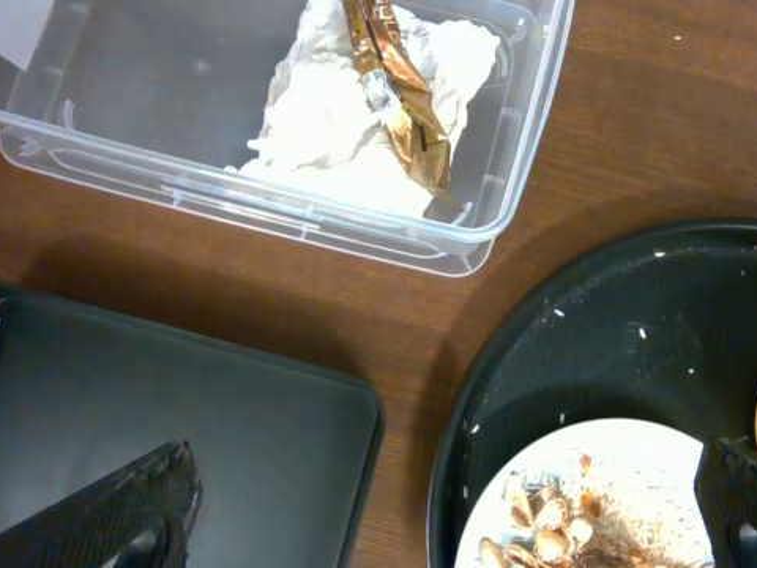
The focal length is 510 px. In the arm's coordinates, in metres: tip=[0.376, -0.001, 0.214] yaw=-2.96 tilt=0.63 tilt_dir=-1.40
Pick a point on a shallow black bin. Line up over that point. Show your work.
Shallow black bin: pixel (150, 412)
Spot straight below the gripper: (446, 402)
Offset right in the image: about -0.180 m
Offset up in the image: about -0.009 m
Image right, in the arm's axes = (cos(yaw), sin(yaw)) = (cos(-2.96), sin(-2.96)) = (-0.984, -0.181)
Image up, in the arm's axes = (-sin(yaw), cos(yaw)) = (0.181, -0.984)
Move = offset right * image right + offset up * image up = -0.180 * (-0.984, -0.181) + (-0.009) * (0.181, -0.984) = (0.175, 0.041) m
Target = tip + move = (0.376, -0.001) + (0.175, 0.041) = (0.551, 0.040) m
Length of the move = sqrt(0.175^2 + 0.041^2) = 0.180 m
Lined up before moving (within 0.02 m)? 0.180 >= 0.02, so no
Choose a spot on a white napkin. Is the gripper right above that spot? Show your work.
White napkin: pixel (325, 128)
Spot straight below the gripper: (446, 402)
Offset right in the image: about -0.077 m
Offset up in the image: about 0.164 m
Image right, in the arm's axes = (cos(yaw), sin(yaw)) = (cos(-2.96), sin(-2.96)) = (-0.984, -0.181)
Image up, in the arm's axes = (-sin(yaw), cos(yaw)) = (0.181, -0.984)
Move = offset right * image right + offset up * image up = -0.077 * (-0.984, -0.181) + 0.164 * (0.181, -0.984) = (0.105, -0.147) m
Target = tip + move = (0.376, -0.001) + (0.105, -0.147) = (0.481, -0.148) m
Length of the move = sqrt(0.105^2 + (-0.147)^2) = 0.181 m
Lined up (within 0.02 m)? 0.181 >= 0.02, so no
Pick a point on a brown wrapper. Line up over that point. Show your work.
Brown wrapper: pixel (396, 87)
Spot straight below the gripper: (446, 402)
Offset right in the image: about -0.033 m
Offset up in the image: about 0.181 m
Image right, in the arm's axes = (cos(yaw), sin(yaw)) = (cos(-2.96), sin(-2.96)) = (-0.984, -0.181)
Image up, in the arm's axes = (-sin(yaw), cos(yaw)) = (0.181, -0.984)
Move = offset right * image right + offset up * image up = -0.033 * (-0.984, -0.181) + 0.181 * (0.181, -0.984) = (0.065, -0.172) m
Target = tip + move = (0.376, -0.001) + (0.065, -0.172) = (0.441, -0.173) m
Length of the move = sqrt(0.065^2 + (-0.172)^2) = 0.184 m
Lined up before moving (within 0.02 m)? 0.184 >= 0.02, so no
